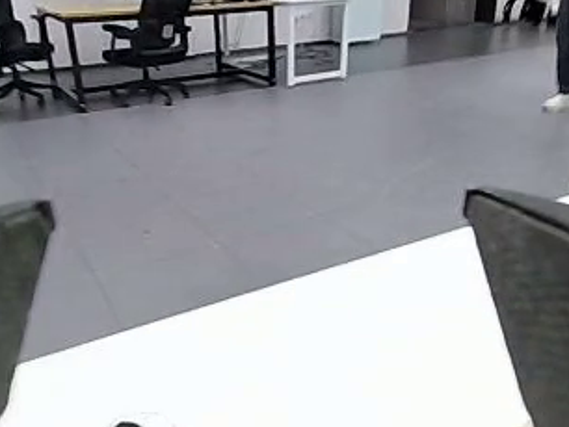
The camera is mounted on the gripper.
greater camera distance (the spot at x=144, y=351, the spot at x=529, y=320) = the spot at x=144, y=351
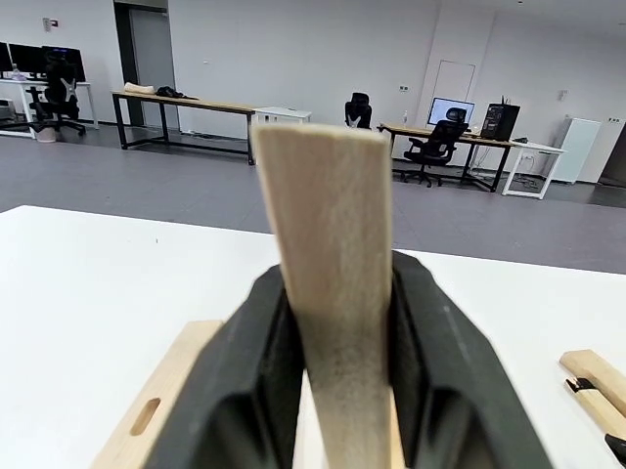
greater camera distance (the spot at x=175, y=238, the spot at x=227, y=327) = the spot at x=175, y=238
